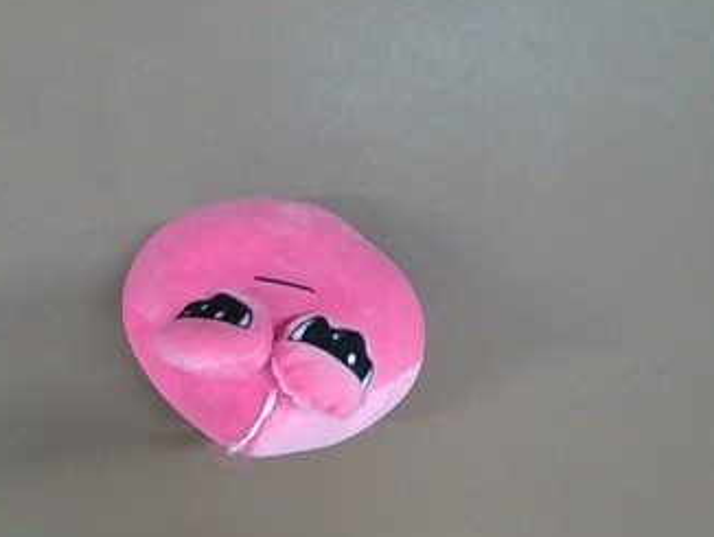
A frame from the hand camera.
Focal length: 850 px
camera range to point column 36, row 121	57.4 cm
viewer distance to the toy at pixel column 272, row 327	44.4 cm
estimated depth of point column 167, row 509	61.8 cm
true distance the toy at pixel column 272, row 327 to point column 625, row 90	30.5 cm
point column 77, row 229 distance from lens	58.6 cm
